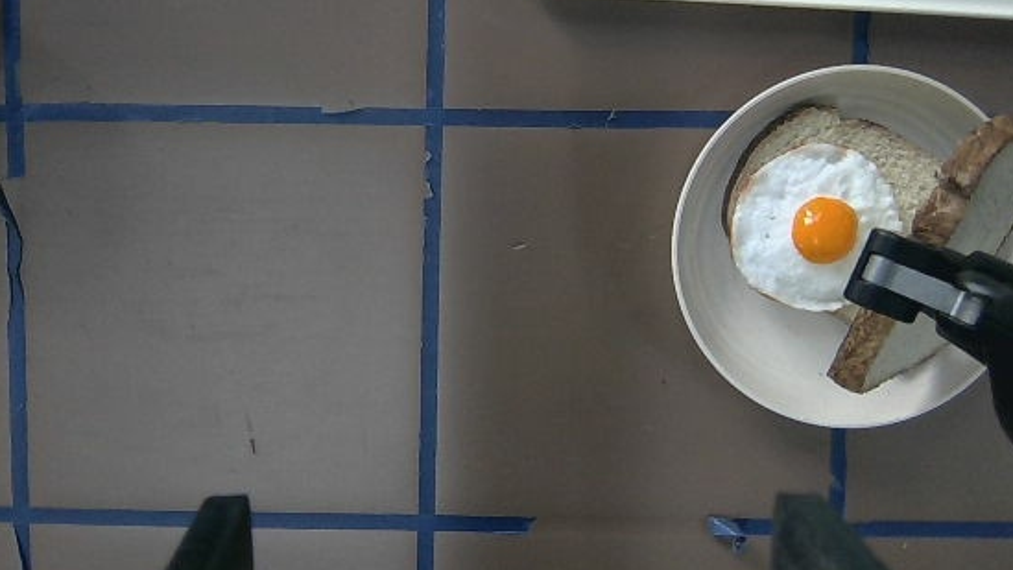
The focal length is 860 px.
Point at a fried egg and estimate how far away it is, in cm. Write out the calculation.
Position in the image: (809, 207)
Edges: (759, 289), (863, 155)
Size in pixels = √((863 - 759)² + (289 - 155)²) = 170 px
Actual size ≈ 9.2 cm
Depth = focal length × actual size / size in pixels = 860 × 9.2 / 170 = 46.5 cm
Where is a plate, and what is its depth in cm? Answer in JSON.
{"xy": [772, 349], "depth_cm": 49.0}
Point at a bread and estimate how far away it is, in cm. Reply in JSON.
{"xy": [969, 214], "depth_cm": 36.9}
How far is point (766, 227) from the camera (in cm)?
46.3
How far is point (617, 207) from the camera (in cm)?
49.1
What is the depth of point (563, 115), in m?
0.488
